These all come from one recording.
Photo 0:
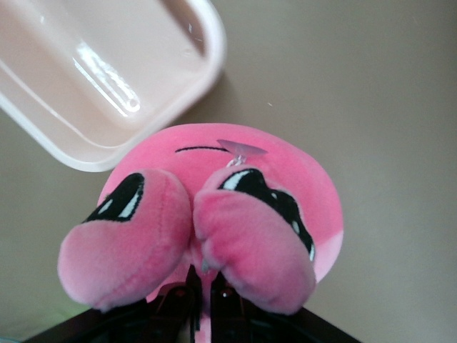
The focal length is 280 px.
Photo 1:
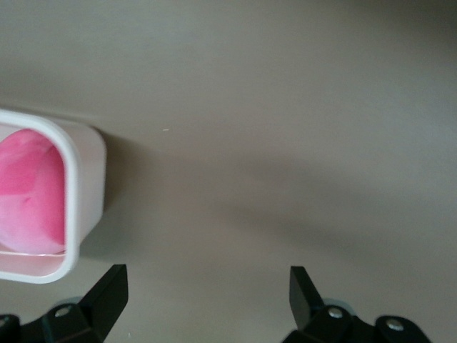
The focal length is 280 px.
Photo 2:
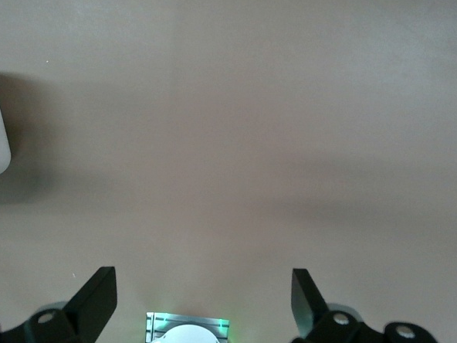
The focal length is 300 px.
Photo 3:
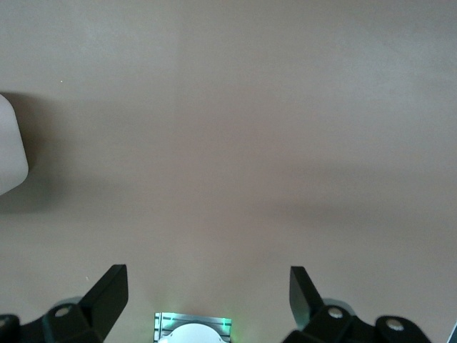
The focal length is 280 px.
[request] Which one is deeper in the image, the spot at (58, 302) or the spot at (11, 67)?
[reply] The spot at (58, 302).
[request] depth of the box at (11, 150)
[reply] 51.9 centimeters.
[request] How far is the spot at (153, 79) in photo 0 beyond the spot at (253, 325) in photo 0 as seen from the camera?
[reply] 30.2 centimeters.
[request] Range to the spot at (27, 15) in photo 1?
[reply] 42.9 centimeters.
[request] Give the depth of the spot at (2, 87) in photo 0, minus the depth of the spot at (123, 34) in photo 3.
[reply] -20.5 centimeters.
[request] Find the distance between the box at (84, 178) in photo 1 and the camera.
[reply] 38.3 centimeters.
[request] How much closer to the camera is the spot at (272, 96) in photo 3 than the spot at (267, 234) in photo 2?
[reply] 9.5 centimeters.
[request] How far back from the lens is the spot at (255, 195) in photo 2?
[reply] 61.0 centimeters.
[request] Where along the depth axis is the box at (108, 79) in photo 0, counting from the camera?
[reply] 41.5 centimeters.
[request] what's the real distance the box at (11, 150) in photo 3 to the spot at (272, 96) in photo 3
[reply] 51.2 centimeters.
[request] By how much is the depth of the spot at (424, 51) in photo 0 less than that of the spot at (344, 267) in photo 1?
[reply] 14.7 centimeters.
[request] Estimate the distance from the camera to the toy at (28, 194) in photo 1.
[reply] 38.2 centimeters.
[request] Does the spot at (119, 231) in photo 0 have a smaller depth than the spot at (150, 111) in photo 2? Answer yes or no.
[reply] Yes.
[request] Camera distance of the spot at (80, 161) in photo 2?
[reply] 58.6 centimeters.
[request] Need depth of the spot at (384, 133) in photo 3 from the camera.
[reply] 56.6 centimeters.
